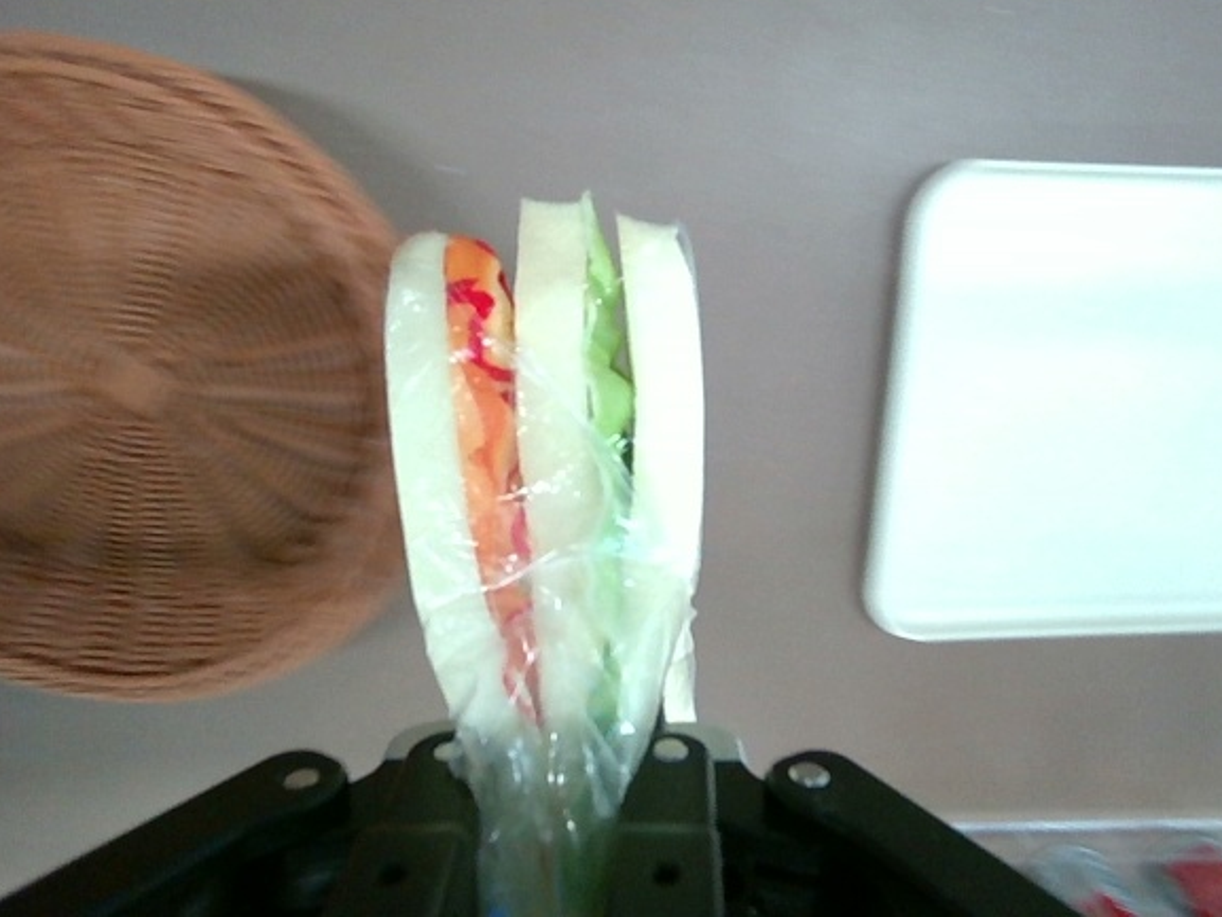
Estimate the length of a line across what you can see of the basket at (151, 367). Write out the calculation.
Real size: about 28.0 cm
Opposite edges: (181, 64), (181, 695)
Size in pixels = 695 - 64 = 631 px
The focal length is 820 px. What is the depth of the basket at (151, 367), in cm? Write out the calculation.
Distance = focal length * real size / size in pixels = 820 * 28.0 / 631 = 36.4 cm
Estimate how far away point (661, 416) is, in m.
0.118
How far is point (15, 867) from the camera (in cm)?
47.2
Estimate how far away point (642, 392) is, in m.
0.119
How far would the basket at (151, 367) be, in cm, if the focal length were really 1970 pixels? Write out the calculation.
Distance = focal length * real size / size in pixels = 1970 * 28.0 / 631 = 87.4 cm
